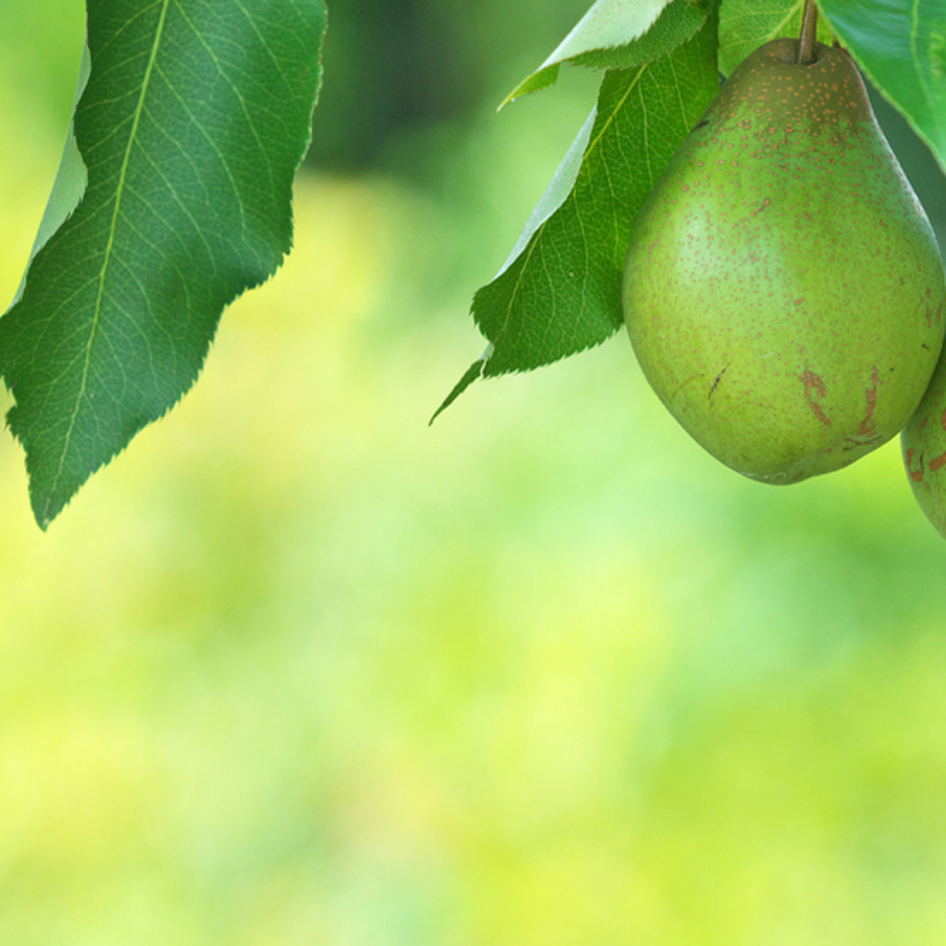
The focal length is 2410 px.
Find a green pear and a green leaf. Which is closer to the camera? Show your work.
Green pear: pixel (784, 274), depth ≈ 41.7 cm
Green leaf: pixel (161, 181), depth ≈ 49.0 cm
Compare the depths: 41.7 < 49.0
Answer: green pear
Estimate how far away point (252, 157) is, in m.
0.49
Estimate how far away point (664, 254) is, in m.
0.43
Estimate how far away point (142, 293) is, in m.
0.48
